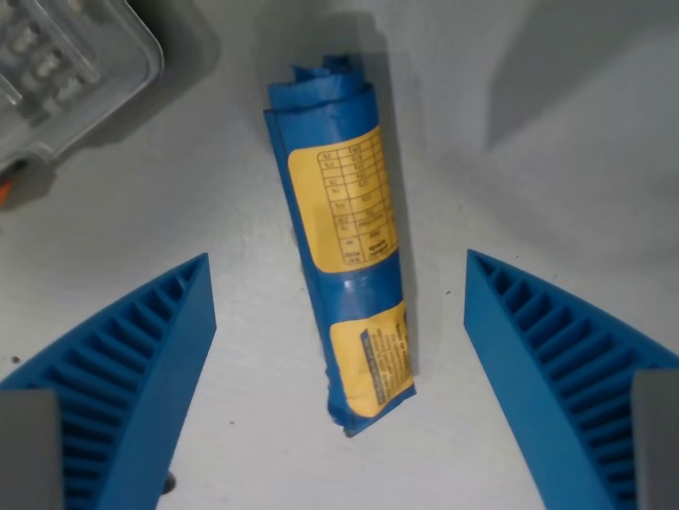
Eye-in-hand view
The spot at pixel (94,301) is 0 centimetres above the table.
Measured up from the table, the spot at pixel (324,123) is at 3 centimetres.
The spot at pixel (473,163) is 0 centimetres above the table.
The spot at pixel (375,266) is 3 centimetres above the table.
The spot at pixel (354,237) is 3 centimetres above the table.
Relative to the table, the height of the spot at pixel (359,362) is 3 centimetres.
